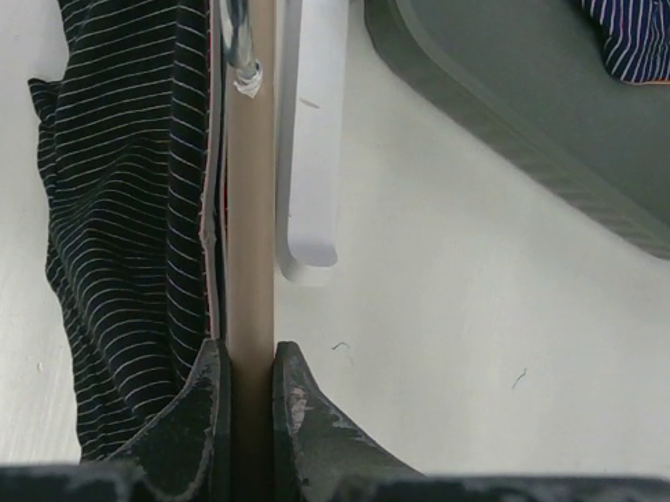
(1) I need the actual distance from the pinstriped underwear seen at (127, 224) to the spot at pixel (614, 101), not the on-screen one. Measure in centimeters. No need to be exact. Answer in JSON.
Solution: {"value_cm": 37}
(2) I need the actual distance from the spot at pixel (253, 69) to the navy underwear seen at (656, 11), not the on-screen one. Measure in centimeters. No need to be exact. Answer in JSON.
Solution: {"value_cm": 40}
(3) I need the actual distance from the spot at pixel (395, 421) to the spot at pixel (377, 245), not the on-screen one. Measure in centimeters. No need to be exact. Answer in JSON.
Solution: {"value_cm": 11}
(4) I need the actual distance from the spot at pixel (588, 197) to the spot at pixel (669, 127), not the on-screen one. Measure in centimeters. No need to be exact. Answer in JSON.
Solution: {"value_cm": 12}
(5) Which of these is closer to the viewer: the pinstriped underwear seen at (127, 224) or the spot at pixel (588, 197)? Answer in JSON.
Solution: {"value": "pinstriped underwear seen at (127, 224)"}
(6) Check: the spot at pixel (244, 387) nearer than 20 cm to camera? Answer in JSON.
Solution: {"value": true}
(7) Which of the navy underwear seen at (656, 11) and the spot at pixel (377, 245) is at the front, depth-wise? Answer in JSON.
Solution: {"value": "spot at pixel (377, 245)"}
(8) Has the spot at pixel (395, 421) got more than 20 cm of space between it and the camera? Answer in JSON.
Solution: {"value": true}
